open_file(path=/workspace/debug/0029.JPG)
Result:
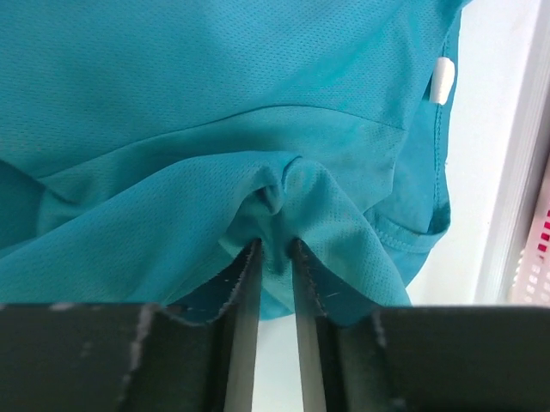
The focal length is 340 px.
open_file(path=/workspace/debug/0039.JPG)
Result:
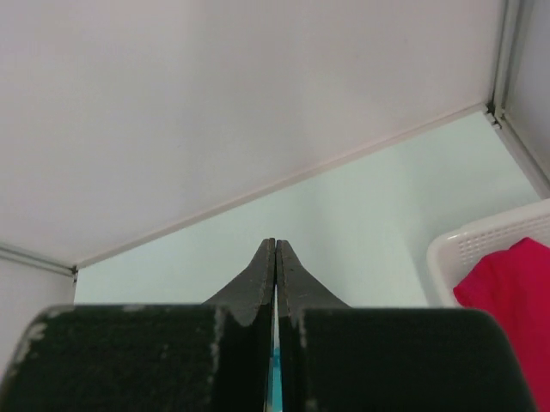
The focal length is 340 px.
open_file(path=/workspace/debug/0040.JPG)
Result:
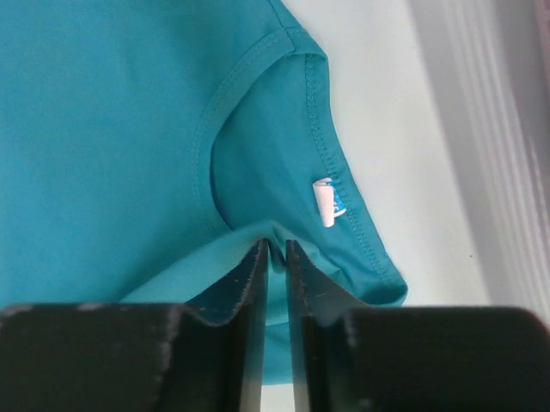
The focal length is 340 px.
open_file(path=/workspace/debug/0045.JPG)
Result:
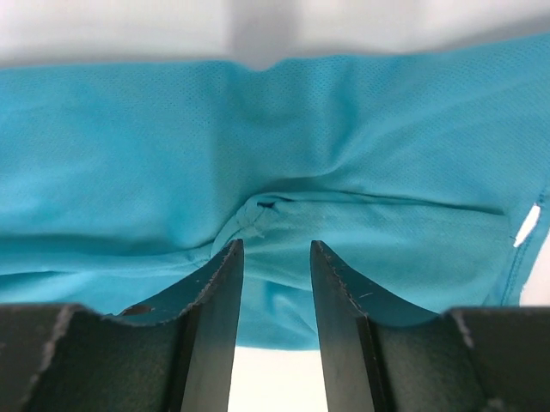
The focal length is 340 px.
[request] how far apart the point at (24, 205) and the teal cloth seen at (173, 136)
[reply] 0.103m or so.
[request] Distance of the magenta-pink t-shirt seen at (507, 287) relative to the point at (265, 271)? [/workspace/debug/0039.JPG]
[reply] My estimate is 0.501m.
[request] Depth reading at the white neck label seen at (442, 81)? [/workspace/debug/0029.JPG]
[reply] Close to 0.195m.
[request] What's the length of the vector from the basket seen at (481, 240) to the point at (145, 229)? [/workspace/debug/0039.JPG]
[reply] I get 0.766m.
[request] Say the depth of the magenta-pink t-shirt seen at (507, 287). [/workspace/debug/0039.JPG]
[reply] Estimated at 0.471m.
